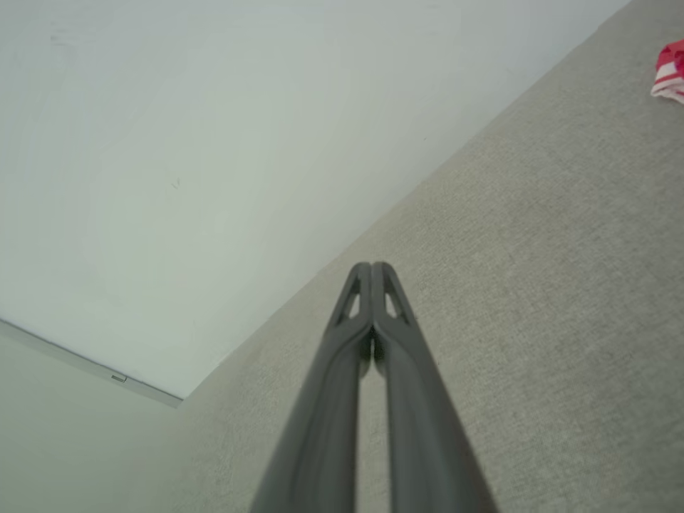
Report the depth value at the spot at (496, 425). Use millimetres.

About 177 mm.

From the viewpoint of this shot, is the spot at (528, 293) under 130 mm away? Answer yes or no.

No

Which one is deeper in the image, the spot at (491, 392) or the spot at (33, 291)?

Farther: the spot at (33, 291)

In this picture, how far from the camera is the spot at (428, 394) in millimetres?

60 mm.

